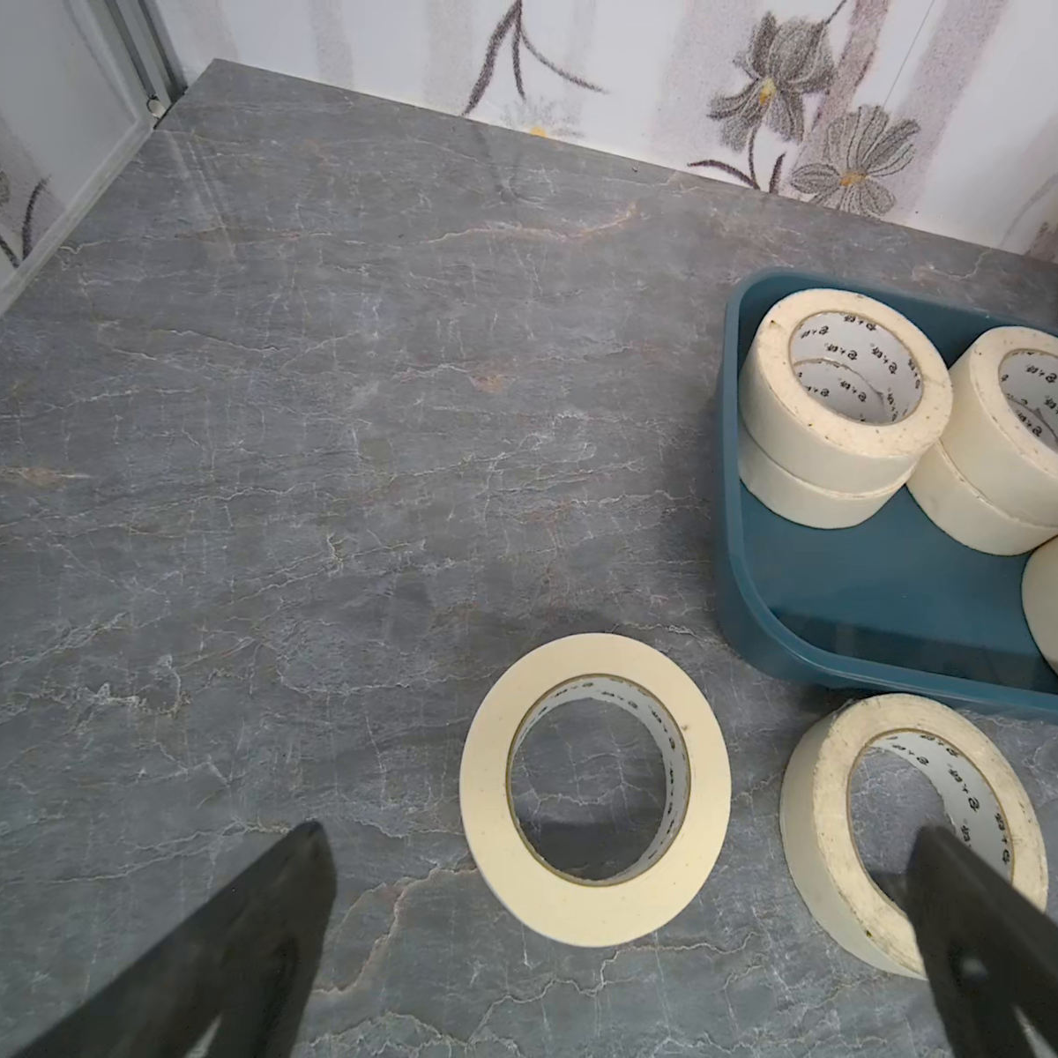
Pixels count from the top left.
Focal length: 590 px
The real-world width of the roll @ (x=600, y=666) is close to 0.11 m.
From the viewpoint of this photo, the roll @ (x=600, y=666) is 0.27 m away.
